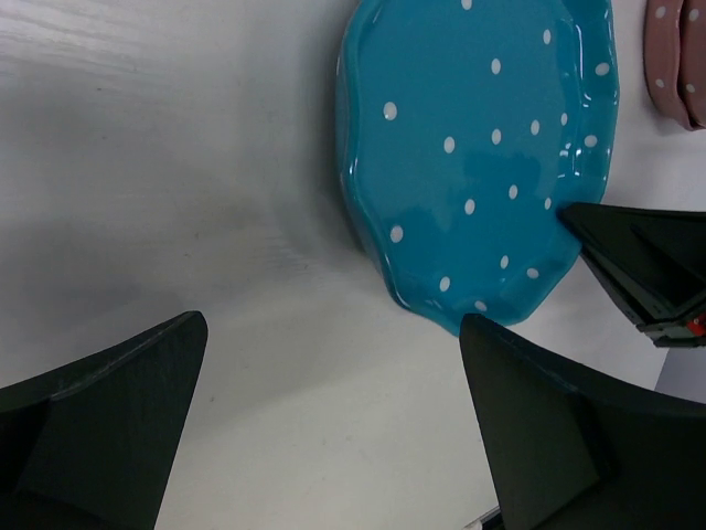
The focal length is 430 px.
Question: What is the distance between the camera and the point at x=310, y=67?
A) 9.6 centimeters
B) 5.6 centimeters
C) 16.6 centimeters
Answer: C)

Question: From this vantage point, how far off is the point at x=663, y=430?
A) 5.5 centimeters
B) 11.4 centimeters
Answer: A)

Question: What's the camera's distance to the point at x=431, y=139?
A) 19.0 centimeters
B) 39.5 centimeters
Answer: A)

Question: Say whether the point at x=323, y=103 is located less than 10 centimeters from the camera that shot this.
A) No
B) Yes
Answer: A)

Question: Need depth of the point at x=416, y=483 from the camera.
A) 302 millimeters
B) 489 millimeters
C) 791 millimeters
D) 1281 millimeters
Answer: A)

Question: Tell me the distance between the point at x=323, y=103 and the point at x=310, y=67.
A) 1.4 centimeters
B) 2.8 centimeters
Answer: A)

